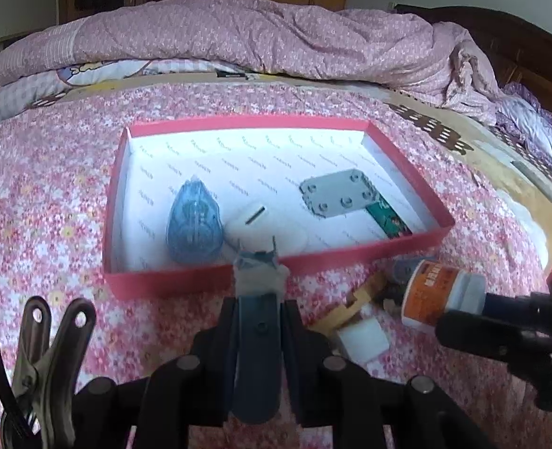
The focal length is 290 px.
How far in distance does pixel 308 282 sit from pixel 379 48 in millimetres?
723

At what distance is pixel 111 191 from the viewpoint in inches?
7.46

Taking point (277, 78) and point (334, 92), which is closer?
point (334, 92)

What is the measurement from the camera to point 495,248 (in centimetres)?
27.3

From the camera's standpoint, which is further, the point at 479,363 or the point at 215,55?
the point at 215,55

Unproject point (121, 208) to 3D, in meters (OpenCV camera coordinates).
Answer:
(-0.125, -0.014, 0.211)

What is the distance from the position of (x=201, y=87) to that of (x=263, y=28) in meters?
0.36

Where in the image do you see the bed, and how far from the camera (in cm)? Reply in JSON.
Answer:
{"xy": [32, 203], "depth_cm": 20.6}

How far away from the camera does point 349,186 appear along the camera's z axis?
10.53 inches

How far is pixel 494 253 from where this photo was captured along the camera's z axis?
0.27 m

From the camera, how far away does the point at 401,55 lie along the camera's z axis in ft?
2.06

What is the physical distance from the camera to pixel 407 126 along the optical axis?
487 millimetres

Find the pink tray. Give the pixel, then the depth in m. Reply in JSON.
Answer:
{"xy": [113, 197], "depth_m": 0.192}

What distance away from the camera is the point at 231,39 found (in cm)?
64.3

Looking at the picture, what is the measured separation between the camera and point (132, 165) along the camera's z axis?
10.02 inches

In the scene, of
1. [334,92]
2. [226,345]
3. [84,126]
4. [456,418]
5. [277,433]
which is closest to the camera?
[456,418]

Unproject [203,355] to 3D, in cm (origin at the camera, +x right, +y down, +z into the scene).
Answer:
(-2.3, 4.2, 8.5)

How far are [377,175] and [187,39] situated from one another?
0.61 m

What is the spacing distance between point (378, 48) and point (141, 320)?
31.68 inches
